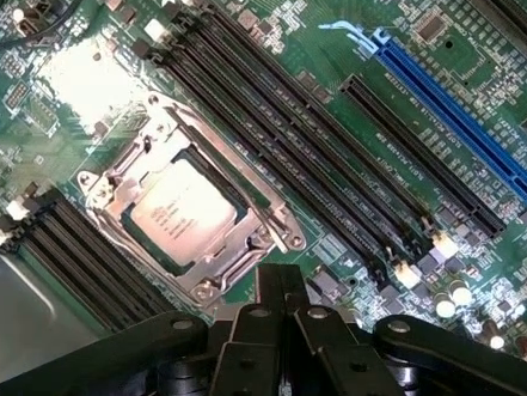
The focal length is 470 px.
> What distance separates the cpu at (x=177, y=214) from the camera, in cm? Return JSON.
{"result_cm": 22.3}
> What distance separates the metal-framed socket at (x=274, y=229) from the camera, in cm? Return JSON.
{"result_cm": 21.8}
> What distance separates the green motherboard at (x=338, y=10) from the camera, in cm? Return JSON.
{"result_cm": 19.8}
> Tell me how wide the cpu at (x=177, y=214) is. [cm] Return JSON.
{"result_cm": 3.8}
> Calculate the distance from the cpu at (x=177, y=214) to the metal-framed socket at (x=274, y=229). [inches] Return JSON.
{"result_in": 1.8}
